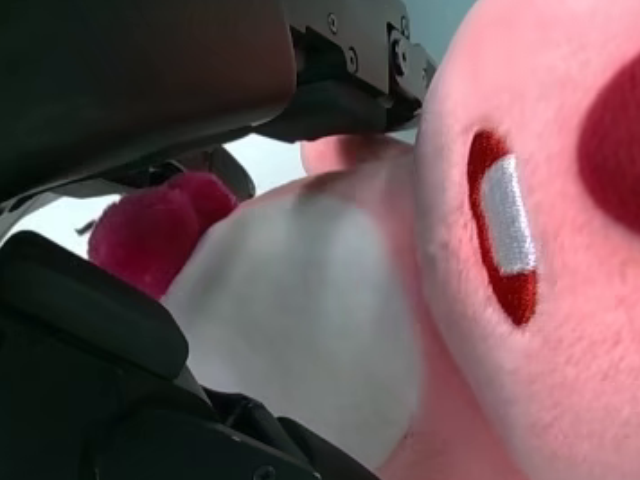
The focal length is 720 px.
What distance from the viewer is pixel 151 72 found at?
0.073 m

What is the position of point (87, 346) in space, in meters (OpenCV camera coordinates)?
(-0.028, 0.013, 0.085)

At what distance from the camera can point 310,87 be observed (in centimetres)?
12.5

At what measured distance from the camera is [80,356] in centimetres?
8.2

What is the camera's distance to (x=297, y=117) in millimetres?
130

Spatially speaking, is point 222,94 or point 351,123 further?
point 351,123

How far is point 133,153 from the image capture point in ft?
0.245

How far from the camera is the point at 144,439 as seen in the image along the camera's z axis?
8.5cm

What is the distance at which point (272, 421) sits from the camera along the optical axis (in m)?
0.100

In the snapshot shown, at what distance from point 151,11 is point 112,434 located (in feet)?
0.159

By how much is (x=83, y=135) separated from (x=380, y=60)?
0.275 ft

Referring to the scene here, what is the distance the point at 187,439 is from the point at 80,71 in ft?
0.150

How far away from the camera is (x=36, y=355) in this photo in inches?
3.14

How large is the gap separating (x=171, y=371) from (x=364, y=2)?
0.271ft

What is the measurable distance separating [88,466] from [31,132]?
41mm

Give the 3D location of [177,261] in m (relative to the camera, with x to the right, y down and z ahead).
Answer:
(-0.028, 0.004, 0.141)

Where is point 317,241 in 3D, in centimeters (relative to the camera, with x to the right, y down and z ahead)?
(-0.1, 0.0, 12.5)

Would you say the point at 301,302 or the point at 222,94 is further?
the point at 301,302

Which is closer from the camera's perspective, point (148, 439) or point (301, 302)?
point (148, 439)

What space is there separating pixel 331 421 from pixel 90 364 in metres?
0.052

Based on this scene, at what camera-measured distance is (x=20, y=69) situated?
64mm
